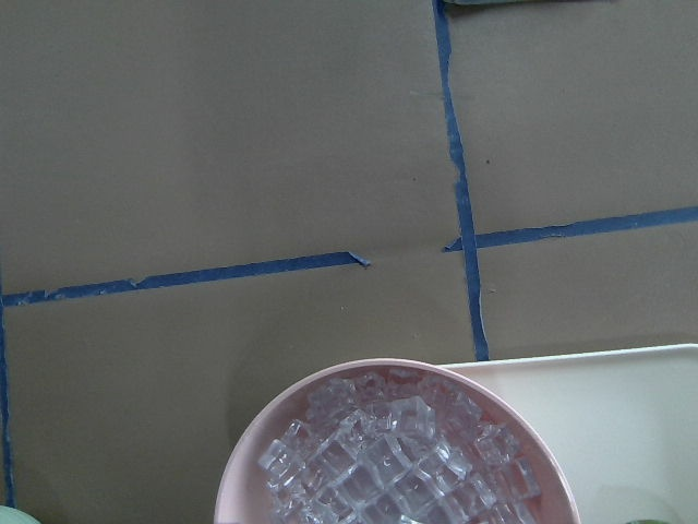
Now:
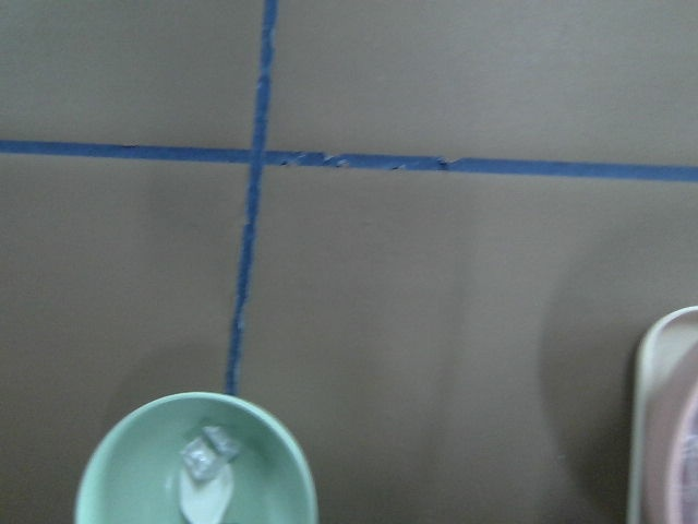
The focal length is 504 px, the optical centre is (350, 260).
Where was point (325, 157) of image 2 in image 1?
[46, 293]
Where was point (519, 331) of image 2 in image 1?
[209, 412]
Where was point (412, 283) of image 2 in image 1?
[125, 386]
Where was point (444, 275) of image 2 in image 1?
[147, 376]
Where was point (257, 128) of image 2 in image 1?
out of view
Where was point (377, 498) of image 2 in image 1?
out of view
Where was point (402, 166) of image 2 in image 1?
[104, 291]
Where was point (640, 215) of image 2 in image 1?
[287, 302]
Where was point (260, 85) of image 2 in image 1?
out of view
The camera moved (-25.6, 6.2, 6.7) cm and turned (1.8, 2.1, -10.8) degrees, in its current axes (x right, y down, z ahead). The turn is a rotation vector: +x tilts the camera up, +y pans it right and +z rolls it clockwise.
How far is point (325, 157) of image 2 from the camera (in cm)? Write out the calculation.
Match in image 1: (46, 293)
Lens distortion: small
With the camera's turn undone = (46, 293) rotated by (-1.8, -2.1, 10.8) degrees = (18, 249)
Parallax in x = 18 − 325 = -307 px
Pixels from centre = 18 − 350 = -332 px
Depth = (focal length × move right − pixels from centre × move ahead) ÷ parallax = (504 × (-25.6) − (-332) × 6.7) ÷ (-307) = (-12902.4 − (-2224.4)) ÷ (-307) = -10678 ÷ (-307) = 34.8 cm
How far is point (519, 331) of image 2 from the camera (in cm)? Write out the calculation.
Match in image 1: (209, 412)
Lens distortion: small
With the camera's turn undone = (209, 412) rotated by (-1.8, -2.1, 10.8) degrees = (159, 400)
Parallax in x = 159 − 519 = -360 px
Pixels from centre = 159 − 350 = -191 px
Depth = (focal length × move right − pixels from centre × move ahead) ÷ parallax = (504 × (-25.6) − (-191) × 6.7) ÷ (-360) = (-12902.4 − (-1279.7)) ÷ (-360) = -11622.7 ÷ (-360) = 32.3 cm
